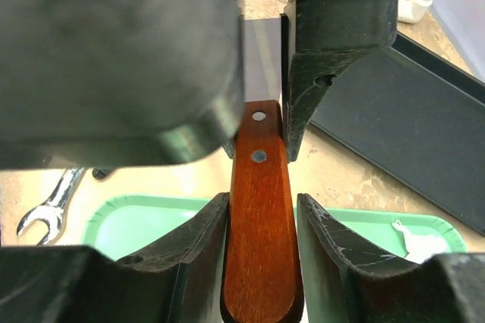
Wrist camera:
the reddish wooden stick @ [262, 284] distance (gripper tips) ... 48 mm
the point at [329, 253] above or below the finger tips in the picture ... below
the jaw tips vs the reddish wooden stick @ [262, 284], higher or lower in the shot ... higher
